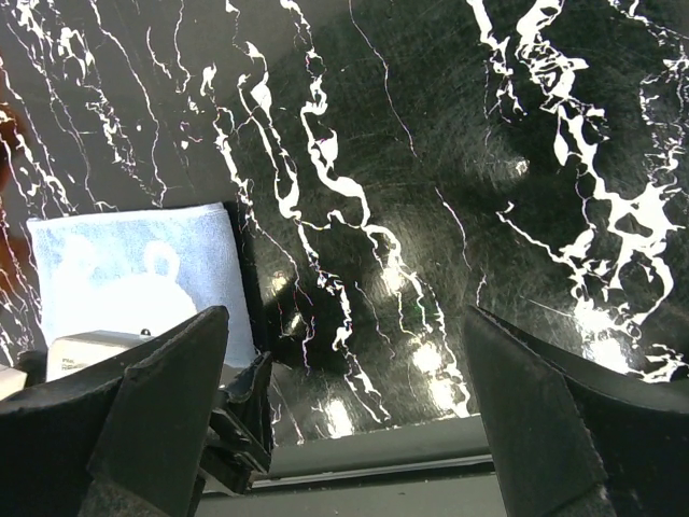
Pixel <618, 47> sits 20.5 cm from the camera.
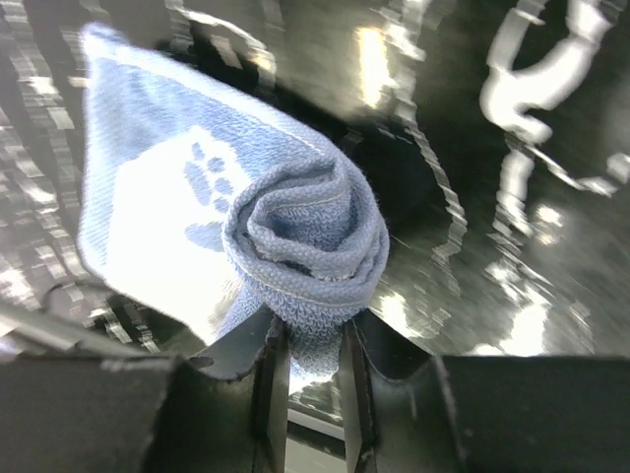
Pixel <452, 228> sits 13.4 cm from the camera.
